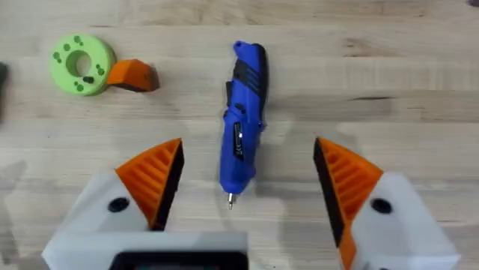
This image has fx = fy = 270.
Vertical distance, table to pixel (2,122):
0mm.
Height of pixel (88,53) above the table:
20mm.
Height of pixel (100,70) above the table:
16mm.
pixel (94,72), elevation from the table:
20mm.
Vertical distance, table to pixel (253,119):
37mm.
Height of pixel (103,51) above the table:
20mm.
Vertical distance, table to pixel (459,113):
0mm.
